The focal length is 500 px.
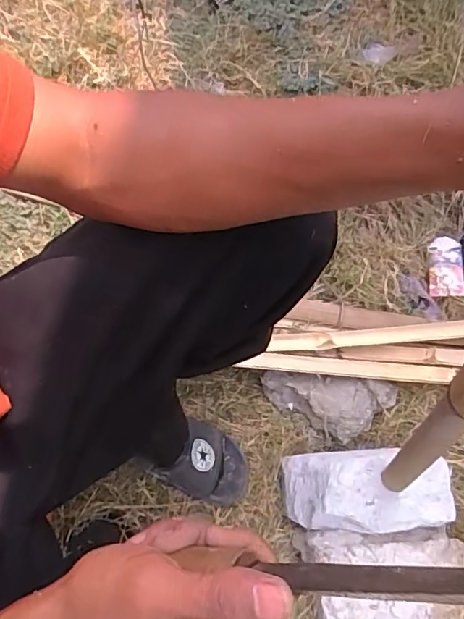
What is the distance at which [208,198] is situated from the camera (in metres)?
0.256

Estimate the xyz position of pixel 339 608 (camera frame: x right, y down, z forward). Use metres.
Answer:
(0.126, 0.348, 0.574)

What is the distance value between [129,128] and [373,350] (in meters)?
0.574

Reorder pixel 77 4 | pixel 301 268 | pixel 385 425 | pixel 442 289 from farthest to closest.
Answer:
pixel 77 4 → pixel 442 289 → pixel 385 425 → pixel 301 268

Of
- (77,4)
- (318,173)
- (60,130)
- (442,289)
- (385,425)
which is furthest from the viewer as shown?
(77,4)

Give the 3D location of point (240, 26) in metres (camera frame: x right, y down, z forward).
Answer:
(0.018, -0.595, 1.058)

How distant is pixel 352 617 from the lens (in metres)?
0.568

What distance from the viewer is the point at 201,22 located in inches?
43.65

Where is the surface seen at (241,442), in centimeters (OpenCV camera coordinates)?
(1.4, 20.1, 74.7)

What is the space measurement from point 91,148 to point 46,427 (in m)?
0.220

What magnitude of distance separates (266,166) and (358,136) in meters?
0.046

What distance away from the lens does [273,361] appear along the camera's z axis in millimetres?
720

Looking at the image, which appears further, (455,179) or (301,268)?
(301,268)

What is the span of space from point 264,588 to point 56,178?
0.234 meters

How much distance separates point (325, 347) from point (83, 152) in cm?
53.5

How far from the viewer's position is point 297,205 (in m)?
0.245

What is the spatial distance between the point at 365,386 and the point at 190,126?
54.7 centimetres

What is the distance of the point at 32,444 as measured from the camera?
390mm

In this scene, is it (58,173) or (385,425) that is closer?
(58,173)

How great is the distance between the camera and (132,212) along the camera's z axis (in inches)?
11.30

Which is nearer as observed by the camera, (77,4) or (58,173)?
(58,173)

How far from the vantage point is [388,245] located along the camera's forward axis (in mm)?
842

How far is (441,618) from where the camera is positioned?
0.588m
